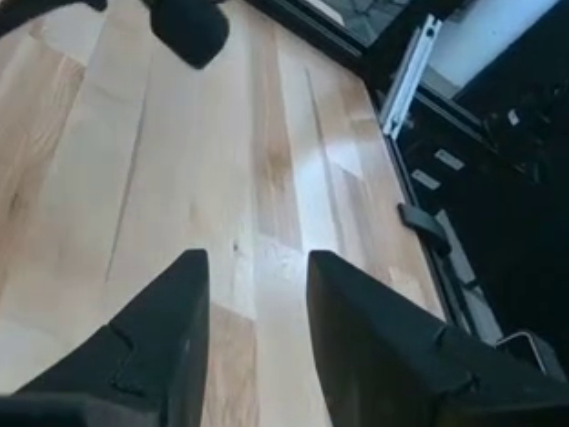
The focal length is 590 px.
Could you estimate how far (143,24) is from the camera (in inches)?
18.37

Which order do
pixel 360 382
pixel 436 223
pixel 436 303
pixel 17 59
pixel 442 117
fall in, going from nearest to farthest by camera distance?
pixel 360 382 < pixel 17 59 < pixel 436 303 < pixel 436 223 < pixel 442 117

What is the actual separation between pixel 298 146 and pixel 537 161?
0.467 m

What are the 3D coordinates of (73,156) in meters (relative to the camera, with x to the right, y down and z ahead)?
(-0.118, -0.032, 0.317)

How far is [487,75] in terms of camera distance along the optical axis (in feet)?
10.688

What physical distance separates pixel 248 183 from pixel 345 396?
338 millimetres

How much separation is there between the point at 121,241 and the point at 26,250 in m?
0.054

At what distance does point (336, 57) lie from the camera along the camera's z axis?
28.43 inches

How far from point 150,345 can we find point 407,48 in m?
0.679

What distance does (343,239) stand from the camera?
1.498 ft

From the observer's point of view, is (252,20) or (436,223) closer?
(436,223)

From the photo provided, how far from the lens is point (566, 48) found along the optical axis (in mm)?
2875

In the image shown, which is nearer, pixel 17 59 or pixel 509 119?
pixel 17 59

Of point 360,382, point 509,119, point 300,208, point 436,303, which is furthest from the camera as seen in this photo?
point 509,119

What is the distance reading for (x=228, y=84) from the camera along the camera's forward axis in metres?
0.498

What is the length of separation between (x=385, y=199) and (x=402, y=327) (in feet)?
1.588

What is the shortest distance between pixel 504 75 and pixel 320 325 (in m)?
3.317

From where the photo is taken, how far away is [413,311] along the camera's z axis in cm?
8.3

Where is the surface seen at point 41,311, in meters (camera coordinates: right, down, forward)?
(-0.105, 0.042, 0.245)

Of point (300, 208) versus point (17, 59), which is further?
point (300, 208)

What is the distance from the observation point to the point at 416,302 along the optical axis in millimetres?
471

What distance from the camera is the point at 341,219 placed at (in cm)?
47.6

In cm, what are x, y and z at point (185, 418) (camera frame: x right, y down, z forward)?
(-1.3, 2.6, 7.5)
